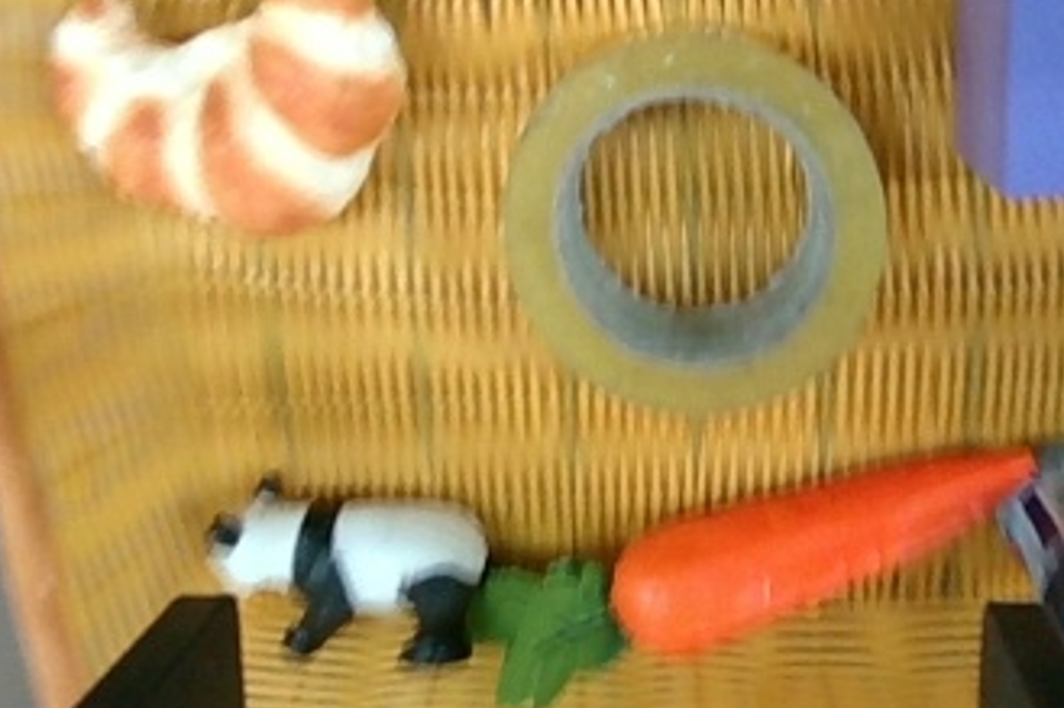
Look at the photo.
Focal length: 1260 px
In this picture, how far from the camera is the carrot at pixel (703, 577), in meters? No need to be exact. 0.40 m.
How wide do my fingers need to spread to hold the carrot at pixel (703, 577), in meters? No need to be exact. 0.03 m.
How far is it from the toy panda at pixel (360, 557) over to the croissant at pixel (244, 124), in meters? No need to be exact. 0.15 m.
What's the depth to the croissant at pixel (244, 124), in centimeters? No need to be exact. 35 cm.
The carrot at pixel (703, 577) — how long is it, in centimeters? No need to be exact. 14 cm.
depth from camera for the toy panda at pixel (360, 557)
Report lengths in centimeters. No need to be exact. 40 cm.
